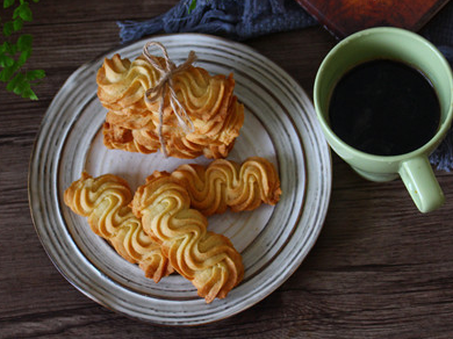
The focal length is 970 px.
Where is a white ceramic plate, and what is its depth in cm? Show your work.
Pixel: (247, 231)
Opposite edges: (34, 220), (329, 154)
Size in the image = √((329 − 34)² + (220 − 154)²) = 302 px
Actual size ≈ 20.4 cm
Distance = focal length × actual size / size in the image = 970 × 20.4 / 302 = 65.5 cm
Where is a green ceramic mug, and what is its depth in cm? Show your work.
Pixel: (416, 59)
Opposite edges: (367, 29), (421, 210)
Size in the image = √((421 − 367)² + (210 − 29)²) = 189 px
Actual size ≈ 12.0 cm
Distance = focal length × actual size / size in the image = 970 × 12.0 / 189 = 61.6 cm
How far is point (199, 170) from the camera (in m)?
0.657
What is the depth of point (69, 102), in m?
0.670
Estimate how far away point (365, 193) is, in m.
0.665
